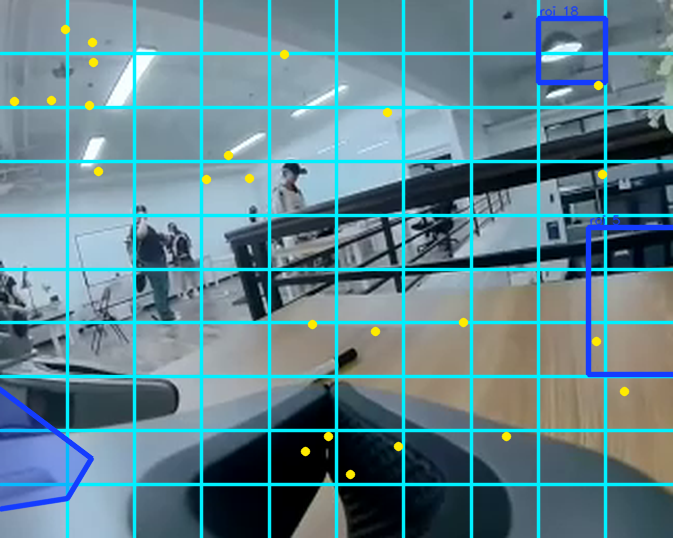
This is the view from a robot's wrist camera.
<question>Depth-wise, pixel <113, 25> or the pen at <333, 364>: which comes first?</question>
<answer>the pen at <333, 364></answer>
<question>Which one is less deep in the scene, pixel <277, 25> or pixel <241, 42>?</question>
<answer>pixel <277, 25></answer>
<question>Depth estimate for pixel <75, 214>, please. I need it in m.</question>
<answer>4.45 m</answer>
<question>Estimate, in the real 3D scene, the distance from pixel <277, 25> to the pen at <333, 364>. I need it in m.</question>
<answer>1.96 m</answer>
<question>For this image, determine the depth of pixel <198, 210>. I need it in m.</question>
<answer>5.97 m</answer>
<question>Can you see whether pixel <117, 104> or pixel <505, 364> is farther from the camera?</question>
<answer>pixel <117, 104></answer>
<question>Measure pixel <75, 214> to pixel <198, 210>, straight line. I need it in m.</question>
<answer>2.30 m</answer>
